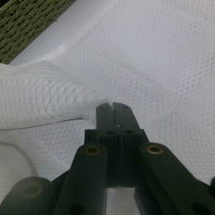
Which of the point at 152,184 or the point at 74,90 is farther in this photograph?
the point at 74,90

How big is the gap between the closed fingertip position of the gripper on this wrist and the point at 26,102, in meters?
0.07

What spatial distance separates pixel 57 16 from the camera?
340mm

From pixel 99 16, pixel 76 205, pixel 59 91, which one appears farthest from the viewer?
pixel 99 16

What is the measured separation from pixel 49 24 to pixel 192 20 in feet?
0.76

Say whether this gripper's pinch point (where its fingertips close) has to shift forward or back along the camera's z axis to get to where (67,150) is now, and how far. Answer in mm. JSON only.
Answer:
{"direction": "forward", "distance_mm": 131}

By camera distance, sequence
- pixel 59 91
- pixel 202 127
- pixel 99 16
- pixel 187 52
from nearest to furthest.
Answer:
pixel 59 91, pixel 202 127, pixel 187 52, pixel 99 16

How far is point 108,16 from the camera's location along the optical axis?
1.043 ft

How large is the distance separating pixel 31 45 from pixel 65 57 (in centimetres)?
7.6

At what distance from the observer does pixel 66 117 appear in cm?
14.4

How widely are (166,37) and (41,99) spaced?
216 millimetres

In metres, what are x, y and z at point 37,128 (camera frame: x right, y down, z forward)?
(-0.093, 0.028, 0.254)

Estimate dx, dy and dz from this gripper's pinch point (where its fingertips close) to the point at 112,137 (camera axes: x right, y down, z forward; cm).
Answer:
(0.1, 0.6, -3.0)

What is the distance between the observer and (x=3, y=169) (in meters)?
0.25

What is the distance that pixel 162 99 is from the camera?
9.75 inches

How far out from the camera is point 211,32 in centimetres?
26.9

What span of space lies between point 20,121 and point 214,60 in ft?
0.79

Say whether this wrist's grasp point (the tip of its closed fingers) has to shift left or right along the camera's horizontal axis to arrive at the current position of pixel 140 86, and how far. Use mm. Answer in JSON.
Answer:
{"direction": "right", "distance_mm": 42}

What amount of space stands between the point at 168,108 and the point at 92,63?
12.6 cm

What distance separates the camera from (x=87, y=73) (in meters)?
0.28

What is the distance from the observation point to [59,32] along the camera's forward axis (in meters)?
0.33

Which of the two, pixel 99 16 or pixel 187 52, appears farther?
pixel 99 16

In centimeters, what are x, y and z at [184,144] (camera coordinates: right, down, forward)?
(8.5, 4.2, 22.4)

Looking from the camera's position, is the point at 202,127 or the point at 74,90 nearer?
the point at 74,90

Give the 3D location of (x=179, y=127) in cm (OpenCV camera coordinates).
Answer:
(8.3, 2.3, 23.2)

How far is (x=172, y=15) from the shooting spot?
0.29m
